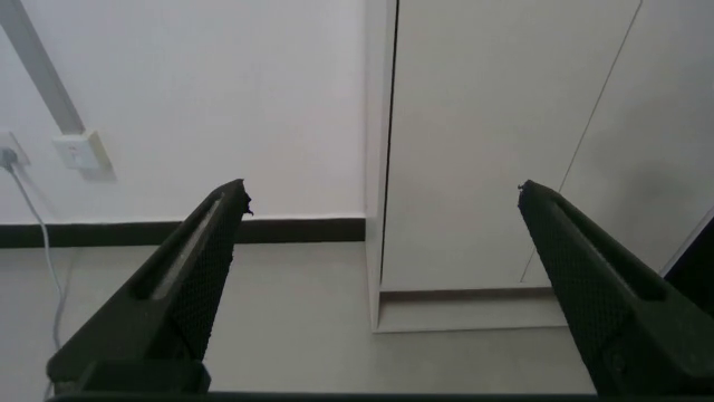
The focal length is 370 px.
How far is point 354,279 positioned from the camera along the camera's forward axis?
2.350ft

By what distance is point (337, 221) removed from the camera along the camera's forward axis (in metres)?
0.753

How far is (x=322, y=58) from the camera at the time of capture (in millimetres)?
577

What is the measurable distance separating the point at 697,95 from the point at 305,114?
1.711 feet

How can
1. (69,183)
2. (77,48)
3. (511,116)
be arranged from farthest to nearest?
(69,183) → (77,48) → (511,116)

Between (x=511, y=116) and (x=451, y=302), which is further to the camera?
(x=451, y=302)

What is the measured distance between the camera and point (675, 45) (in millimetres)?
355

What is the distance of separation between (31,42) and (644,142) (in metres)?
0.853

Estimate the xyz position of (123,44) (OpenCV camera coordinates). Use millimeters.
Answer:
(-355, -254, 552)

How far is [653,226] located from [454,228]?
0.939 feet

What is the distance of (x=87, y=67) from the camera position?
1.867 feet

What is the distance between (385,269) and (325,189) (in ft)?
0.817

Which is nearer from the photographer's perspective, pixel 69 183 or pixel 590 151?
pixel 590 151

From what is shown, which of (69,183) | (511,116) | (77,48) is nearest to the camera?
(511,116)

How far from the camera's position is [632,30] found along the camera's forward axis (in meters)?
0.344

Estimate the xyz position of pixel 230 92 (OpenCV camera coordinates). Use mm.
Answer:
(-205, -194, 601)

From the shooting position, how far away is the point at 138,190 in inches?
27.50

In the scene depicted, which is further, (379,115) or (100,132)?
(100,132)

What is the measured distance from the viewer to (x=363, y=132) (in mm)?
650

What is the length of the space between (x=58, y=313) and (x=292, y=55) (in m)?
0.632

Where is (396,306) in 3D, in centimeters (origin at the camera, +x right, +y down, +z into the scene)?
(7.9, 17.9, 65.5)

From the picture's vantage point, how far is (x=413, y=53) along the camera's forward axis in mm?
343

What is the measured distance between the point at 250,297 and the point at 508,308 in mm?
483
